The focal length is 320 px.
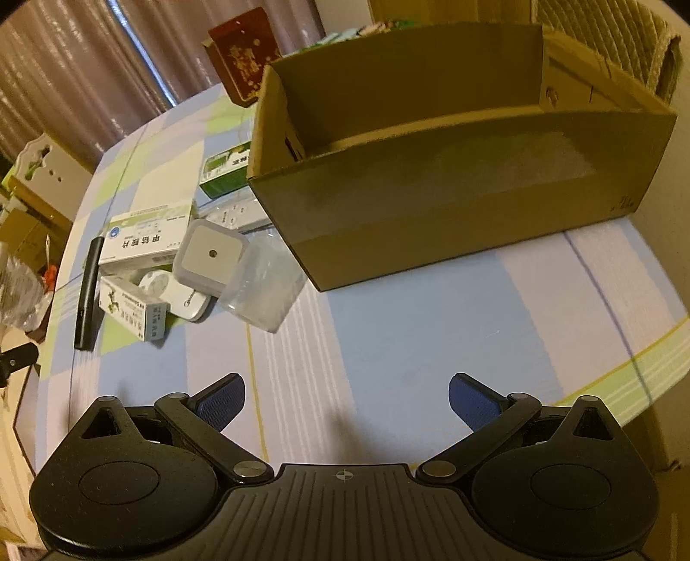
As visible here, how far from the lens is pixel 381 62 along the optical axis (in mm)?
276

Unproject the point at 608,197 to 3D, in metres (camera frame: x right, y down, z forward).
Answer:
(0.224, -0.086, 0.195)

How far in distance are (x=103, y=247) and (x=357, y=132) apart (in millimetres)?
334

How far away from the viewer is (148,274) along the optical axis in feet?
1.05

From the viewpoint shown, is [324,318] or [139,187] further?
[139,187]

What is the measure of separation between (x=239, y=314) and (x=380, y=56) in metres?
0.30

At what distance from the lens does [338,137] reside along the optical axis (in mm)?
359

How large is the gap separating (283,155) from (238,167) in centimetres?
14.7

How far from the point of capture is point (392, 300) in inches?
9.79

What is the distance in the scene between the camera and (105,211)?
457 mm

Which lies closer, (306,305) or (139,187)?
(306,305)

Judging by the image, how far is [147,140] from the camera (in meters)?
0.55

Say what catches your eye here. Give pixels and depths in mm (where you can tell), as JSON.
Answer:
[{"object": "clear plastic case", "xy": [261, 287]}, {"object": "open cardboard box", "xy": [431, 173], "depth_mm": 172}, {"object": "white square plug", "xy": [211, 255], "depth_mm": 272}]

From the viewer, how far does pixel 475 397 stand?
0.10 meters

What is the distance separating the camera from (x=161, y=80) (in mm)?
1089

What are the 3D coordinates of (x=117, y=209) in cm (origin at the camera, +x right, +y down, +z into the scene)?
(-39.7, -15.7, 44.6)

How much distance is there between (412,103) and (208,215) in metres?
0.27

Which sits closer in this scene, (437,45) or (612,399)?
(612,399)
